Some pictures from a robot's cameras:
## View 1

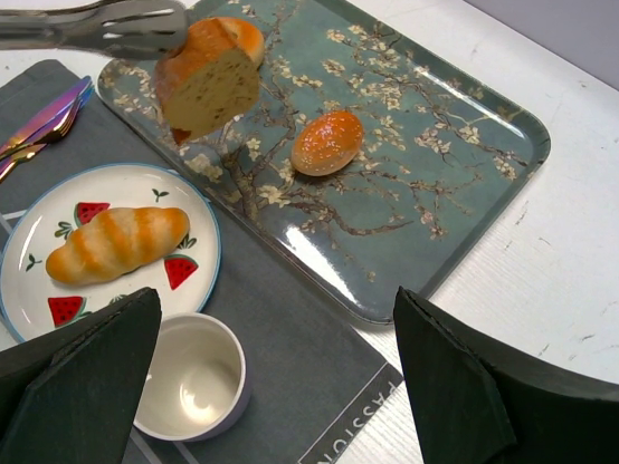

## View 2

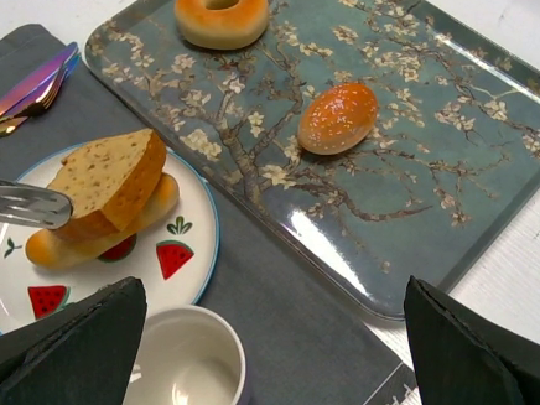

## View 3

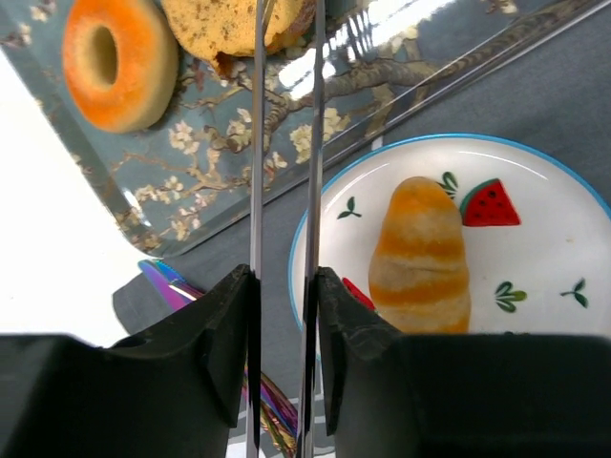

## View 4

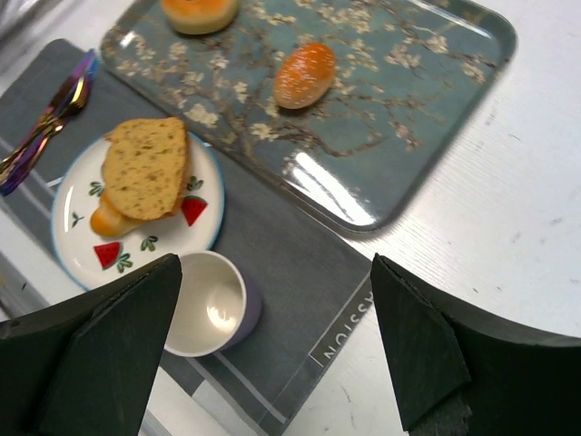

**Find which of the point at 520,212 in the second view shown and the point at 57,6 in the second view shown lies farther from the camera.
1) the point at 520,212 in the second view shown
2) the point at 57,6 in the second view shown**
2)

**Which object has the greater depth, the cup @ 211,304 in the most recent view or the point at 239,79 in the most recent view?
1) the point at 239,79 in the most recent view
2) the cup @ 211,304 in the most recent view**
1)

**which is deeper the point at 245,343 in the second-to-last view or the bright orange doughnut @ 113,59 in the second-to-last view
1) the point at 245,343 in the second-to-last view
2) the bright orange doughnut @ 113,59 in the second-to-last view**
2)

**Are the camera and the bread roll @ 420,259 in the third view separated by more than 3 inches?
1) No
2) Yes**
2)

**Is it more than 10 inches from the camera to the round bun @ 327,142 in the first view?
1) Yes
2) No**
1)

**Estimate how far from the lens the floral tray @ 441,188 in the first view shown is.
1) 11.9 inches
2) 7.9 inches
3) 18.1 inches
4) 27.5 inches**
3)

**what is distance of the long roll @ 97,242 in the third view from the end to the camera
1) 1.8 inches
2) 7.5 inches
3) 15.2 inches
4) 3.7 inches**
3)

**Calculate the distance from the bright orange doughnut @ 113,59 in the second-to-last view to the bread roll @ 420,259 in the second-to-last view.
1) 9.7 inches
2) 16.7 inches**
1)

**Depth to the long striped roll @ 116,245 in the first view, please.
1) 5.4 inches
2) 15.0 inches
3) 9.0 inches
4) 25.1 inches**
2)

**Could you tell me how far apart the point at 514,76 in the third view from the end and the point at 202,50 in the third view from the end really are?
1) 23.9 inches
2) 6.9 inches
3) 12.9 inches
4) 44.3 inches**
3)

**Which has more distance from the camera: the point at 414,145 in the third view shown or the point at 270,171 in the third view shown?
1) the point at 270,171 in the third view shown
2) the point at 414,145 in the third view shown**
1)

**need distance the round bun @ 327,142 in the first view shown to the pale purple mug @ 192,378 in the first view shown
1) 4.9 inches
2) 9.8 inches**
2)

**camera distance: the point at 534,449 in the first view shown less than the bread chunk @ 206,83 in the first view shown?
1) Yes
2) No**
1)

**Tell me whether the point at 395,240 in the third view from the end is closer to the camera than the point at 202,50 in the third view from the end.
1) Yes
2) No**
1)

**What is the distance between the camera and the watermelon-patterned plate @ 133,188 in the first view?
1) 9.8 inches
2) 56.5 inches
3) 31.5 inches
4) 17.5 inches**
4)

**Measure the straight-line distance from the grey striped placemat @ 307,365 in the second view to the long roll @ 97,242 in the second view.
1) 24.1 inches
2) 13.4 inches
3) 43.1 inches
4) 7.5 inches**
4)

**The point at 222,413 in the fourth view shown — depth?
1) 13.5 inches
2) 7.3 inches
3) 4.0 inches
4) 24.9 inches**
1)

